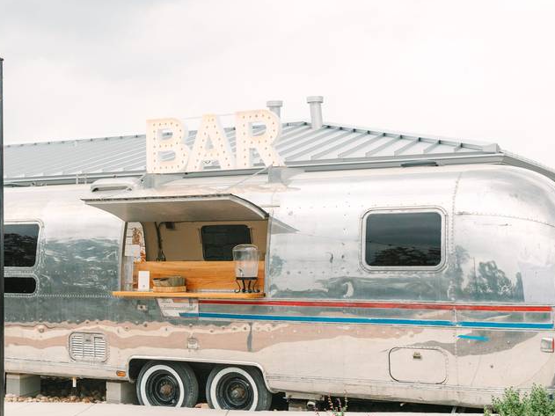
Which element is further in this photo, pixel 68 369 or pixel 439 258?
pixel 68 369

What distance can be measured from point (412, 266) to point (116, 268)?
353cm

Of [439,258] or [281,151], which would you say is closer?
[439,258]

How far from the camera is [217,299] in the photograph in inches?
334

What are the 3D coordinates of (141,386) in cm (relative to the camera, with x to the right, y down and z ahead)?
(-160, 209, 904)

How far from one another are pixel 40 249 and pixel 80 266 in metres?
0.67

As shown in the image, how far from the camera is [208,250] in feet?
31.3

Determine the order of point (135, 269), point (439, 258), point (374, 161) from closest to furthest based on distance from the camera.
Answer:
point (439, 258) < point (135, 269) < point (374, 161)

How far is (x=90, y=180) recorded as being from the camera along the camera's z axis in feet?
41.9

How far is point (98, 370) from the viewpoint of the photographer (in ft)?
29.9

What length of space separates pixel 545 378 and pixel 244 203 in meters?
3.38

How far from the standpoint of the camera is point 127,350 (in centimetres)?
897

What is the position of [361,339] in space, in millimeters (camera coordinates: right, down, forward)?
(848, 1318, 7844)

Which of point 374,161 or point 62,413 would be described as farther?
point 374,161

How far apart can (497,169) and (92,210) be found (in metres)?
4.75

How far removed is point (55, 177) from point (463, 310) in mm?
8199

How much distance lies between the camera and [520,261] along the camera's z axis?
733cm

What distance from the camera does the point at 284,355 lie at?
819cm

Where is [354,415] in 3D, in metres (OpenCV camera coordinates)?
(0.77, 2.11, 7.93)

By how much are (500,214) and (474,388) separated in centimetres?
167

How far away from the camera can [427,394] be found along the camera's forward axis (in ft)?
25.0

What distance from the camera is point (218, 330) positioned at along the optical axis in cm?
851

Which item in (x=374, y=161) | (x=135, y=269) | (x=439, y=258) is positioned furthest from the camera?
(x=374, y=161)
